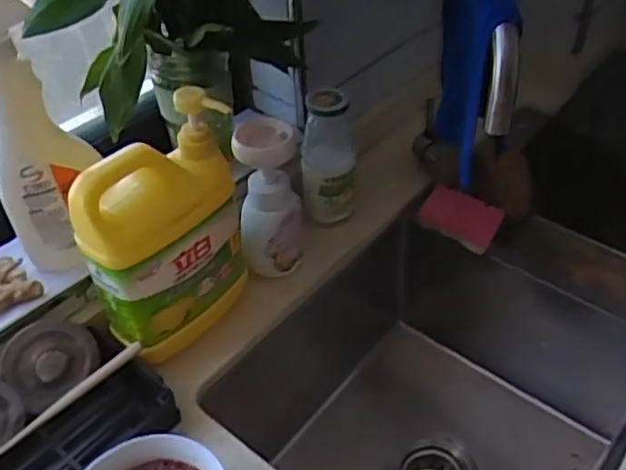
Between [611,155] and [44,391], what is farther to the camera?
[611,155]

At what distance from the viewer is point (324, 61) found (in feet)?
2.386

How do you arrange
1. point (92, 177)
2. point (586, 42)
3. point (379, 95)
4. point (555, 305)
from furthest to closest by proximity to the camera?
point (586, 42), point (379, 95), point (555, 305), point (92, 177)

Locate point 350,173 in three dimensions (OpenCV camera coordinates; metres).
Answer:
(0.044, -0.071, 0.747)

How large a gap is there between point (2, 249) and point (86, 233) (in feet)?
0.578

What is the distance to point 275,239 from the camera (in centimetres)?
68.9

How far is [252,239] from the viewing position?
2.282ft

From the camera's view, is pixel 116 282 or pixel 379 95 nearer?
pixel 116 282

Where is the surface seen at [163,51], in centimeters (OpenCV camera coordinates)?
(-14.3, -17.5, 62.5)

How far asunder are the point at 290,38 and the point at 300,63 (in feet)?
0.164

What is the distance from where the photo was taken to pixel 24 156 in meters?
0.563

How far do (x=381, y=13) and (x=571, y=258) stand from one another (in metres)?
0.452

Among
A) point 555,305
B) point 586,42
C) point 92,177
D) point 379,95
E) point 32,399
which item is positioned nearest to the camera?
point 92,177

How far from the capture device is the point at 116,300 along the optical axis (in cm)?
58.4

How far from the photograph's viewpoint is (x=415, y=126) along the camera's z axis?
97.7 centimetres

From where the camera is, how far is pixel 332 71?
0.776 m

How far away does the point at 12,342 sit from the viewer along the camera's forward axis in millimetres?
593

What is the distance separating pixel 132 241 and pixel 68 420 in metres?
0.185

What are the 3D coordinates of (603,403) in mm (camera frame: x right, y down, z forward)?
(361, 209, 782)

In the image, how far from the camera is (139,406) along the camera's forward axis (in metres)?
0.601

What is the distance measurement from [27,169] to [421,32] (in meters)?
0.572

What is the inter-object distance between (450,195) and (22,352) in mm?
500
